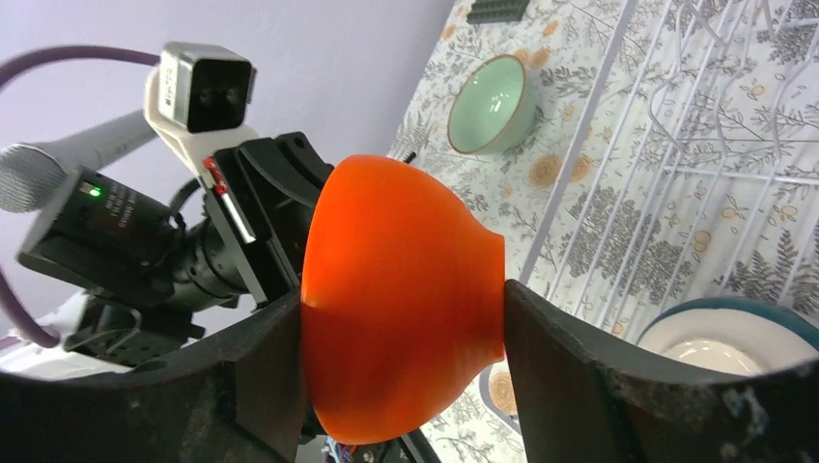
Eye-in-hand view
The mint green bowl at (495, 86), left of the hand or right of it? right
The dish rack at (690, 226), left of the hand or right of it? right
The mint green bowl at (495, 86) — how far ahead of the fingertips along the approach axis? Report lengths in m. 0.380
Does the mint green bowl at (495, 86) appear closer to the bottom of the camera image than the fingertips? no
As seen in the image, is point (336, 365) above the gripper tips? no
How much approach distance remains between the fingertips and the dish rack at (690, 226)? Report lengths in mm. 131
